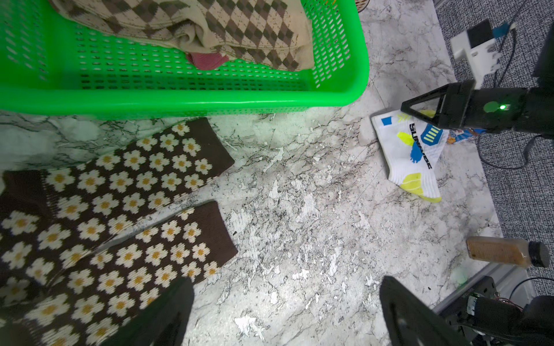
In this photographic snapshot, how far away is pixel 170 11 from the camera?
0.676 feet

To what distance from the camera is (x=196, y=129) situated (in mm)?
240

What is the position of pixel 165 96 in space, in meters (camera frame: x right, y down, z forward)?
(-0.091, -0.058, 0.150)

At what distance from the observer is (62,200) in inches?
6.91

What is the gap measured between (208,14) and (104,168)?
0.202 m

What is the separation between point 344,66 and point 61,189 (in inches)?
13.35

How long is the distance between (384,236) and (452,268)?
20.2cm

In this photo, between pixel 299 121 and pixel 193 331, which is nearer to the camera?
pixel 193 331

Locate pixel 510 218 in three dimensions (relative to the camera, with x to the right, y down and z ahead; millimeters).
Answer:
(644, 111, 545)

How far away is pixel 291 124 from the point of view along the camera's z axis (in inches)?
11.93

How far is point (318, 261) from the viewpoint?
28.3cm

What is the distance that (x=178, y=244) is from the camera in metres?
0.214

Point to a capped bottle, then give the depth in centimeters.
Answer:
(503, 251), 38.2 centimeters

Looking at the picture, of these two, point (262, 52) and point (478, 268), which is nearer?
point (262, 52)

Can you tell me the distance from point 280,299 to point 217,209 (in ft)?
0.447

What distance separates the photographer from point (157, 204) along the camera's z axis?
0.205 m

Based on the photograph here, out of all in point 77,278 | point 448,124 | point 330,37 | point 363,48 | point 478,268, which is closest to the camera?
point 77,278

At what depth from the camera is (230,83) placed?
0.270 metres
